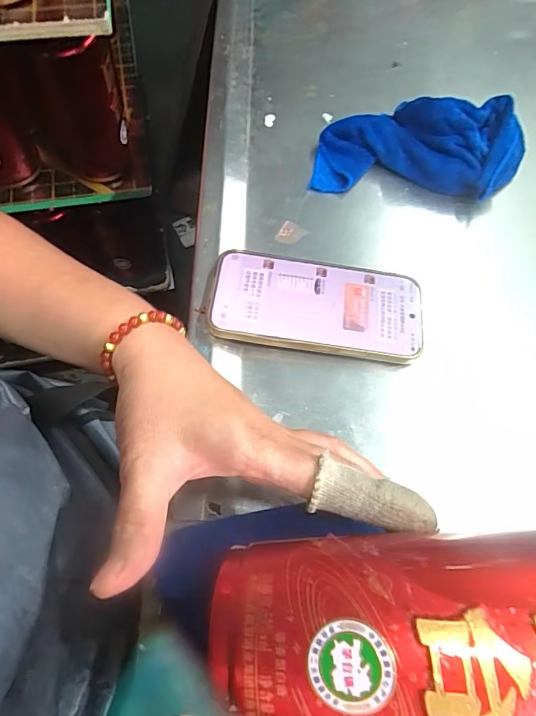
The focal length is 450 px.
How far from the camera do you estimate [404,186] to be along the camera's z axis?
0.42 m

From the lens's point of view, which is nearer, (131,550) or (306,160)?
(131,550)

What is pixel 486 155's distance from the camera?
0.39 metres

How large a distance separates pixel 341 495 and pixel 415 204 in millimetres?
312

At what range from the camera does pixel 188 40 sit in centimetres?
161.3

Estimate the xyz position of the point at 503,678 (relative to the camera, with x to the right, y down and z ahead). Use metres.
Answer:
(0.072, 0.099, 0.135)

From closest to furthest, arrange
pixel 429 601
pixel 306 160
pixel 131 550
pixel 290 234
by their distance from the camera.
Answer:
1. pixel 429 601
2. pixel 131 550
3. pixel 290 234
4. pixel 306 160

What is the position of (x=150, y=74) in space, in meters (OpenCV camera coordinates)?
(-0.428, -1.026, 1.679)

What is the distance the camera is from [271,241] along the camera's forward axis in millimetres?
383

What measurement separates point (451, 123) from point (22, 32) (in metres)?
0.37

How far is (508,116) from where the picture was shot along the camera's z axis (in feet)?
1.25

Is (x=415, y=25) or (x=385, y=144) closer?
(x=385, y=144)

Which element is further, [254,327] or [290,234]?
[290,234]

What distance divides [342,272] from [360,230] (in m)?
0.06

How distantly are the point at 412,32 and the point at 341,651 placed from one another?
59.6cm

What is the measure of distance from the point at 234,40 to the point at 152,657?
547mm

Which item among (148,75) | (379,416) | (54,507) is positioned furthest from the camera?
(148,75)

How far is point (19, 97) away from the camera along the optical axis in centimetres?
55.8

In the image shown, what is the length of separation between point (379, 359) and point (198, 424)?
0.17 m

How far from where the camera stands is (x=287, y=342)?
1.071 feet

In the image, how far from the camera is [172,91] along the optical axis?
169.0 cm

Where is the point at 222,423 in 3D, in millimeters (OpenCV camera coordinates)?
(-21, 31, 206)

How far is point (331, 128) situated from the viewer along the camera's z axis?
42.6 centimetres
